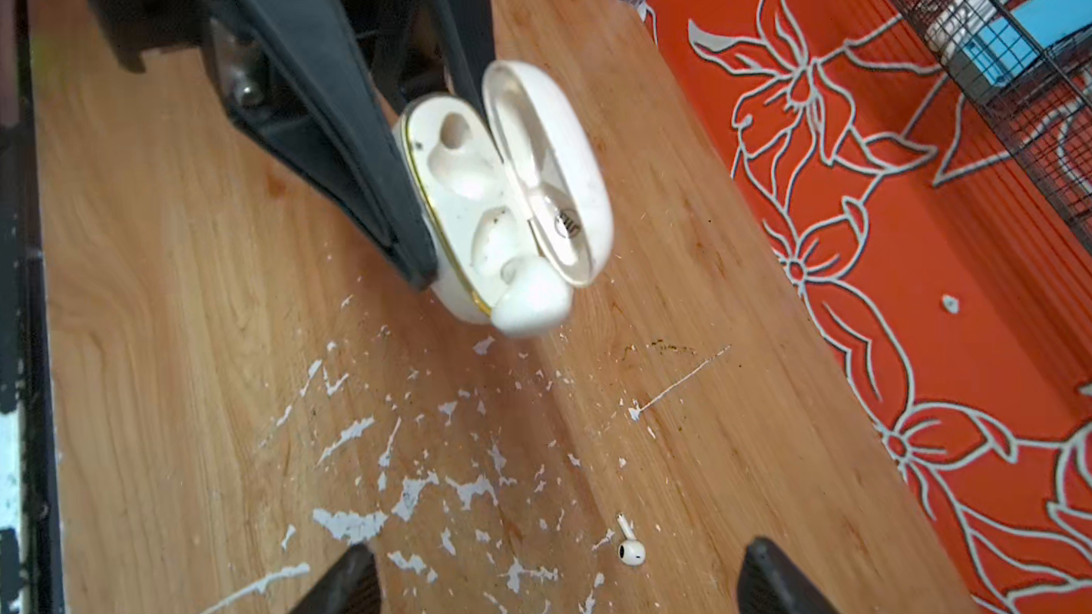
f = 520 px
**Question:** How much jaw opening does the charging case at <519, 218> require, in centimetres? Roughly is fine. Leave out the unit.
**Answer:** 4

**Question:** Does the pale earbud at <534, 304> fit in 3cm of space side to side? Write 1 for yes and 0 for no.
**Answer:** 1

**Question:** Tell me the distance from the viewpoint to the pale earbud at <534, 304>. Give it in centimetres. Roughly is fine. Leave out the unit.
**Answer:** 12

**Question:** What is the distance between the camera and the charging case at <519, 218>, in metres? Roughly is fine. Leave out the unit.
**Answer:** 0.13

